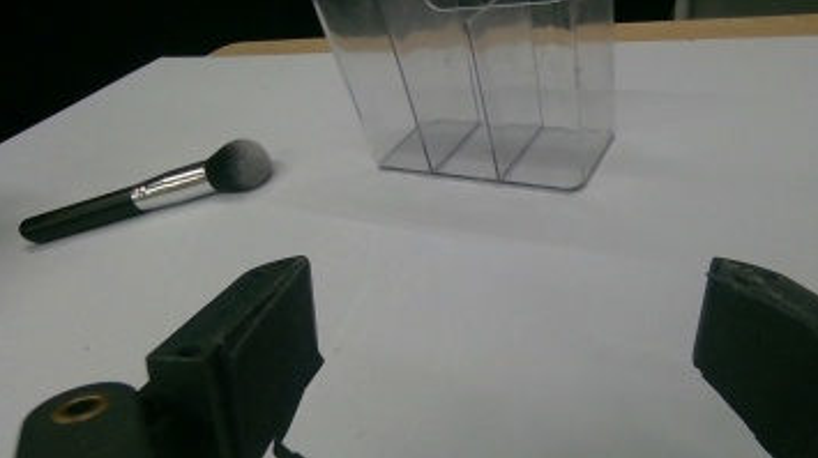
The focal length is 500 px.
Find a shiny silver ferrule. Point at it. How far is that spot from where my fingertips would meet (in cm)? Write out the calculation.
Where the fingertips would meet: at (506, 302), depth ≈ 11.2 cm
Shiny silver ferrule: at (180, 185), depth ≈ 30.7 cm
Ahead = object depth − fingertip depth = 30.7 − 11.2 = 19.5 cm
Right of the fingertips ≈ -18.5 cm
Down from the fingertips ≈ -6.1 cm
Total distance = √(ahead² + right² + down²) = √(19.5² + (-18.5)² + (-6.1)²) = 27.6 cm
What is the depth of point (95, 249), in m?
0.297
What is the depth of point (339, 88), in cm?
40.6
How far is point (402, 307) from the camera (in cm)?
20.7
